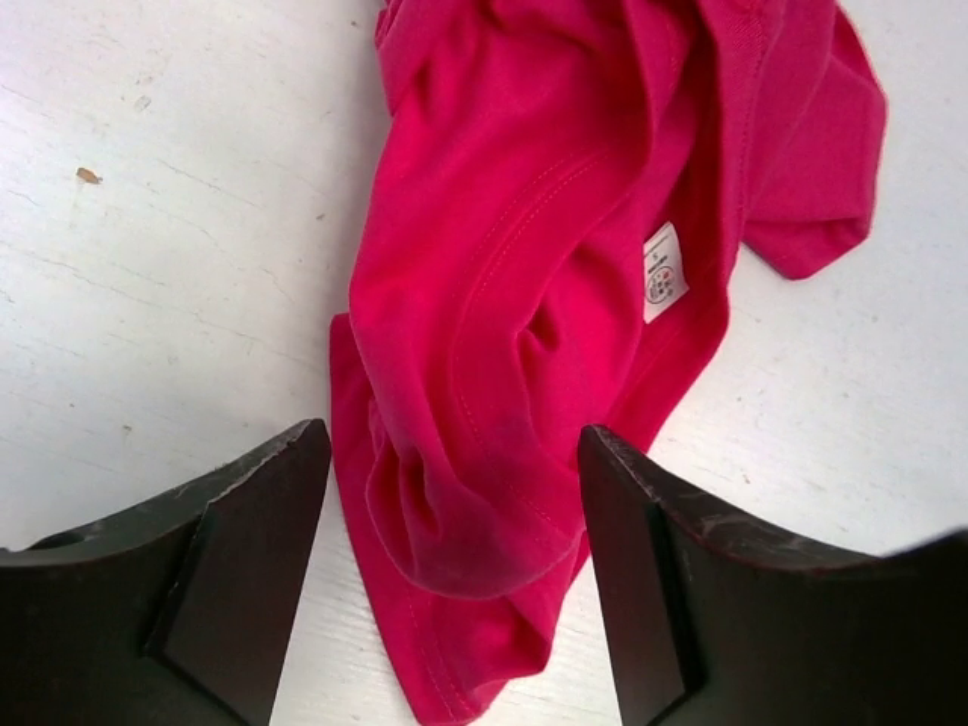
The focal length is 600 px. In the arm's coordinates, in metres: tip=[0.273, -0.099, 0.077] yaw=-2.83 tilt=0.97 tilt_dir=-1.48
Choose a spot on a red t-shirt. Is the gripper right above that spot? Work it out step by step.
Red t-shirt: pixel (566, 127)
Spot straight below the gripper: (440, 432)
Gap right in the image ≈ 0.040 m
Gap up in the image ≈ 0.092 m
Image right, in the arm's axes = (cos(yaw), sin(yaw)) = (cos(-2.83), sin(-2.83)) = (-0.952, -0.307)
Image up, in the arm's axes = (-sin(yaw), cos(yaw)) = (0.307, -0.952)
Move = gap right × image right + gap up × image up = 0.040 × (-0.952, -0.307) + 0.092 × (0.307, -0.952) = (-0.010, -0.100) m
Target = tip + move = (0.273, -0.099) + (-0.010, -0.100) = (0.263, -0.199) m
Length of the move = √((-0.010)² + (-0.100)²) = 0.100 m
Lined up (within 0.02 m)? 0.100 ≥ 0.02, so no
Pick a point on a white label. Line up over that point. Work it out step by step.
White label: pixel (667, 286)
Spot straight below the gripper: (440, 432)
Gap right in the image ≈ 0.101 m
Gap up in the image ≈ 0.054 m
Image right, in the arm's axes = (cos(yaw), sin(yaw)) = (cos(-2.83), sin(-2.83)) = (-0.952, -0.307)
Image up, in the arm's axes = (-sin(yaw), cos(yaw)) = (0.307, -0.952)
Move = gap right × image right + gap up × image up = 0.101 × (-0.952, -0.307) + 0.054 × (0.307, -0.952) = (-0.080, -0.082) m
Target = tip + move = (0.273, -0.099) + (-0.080, -0.082) = (0.193, -0.181) m
Length of the move = √((-0.080)² + (-0.082)²) = 0.115 m
Lined up already (within 0.02 m)? 0.115 ≥ 0.02, so no
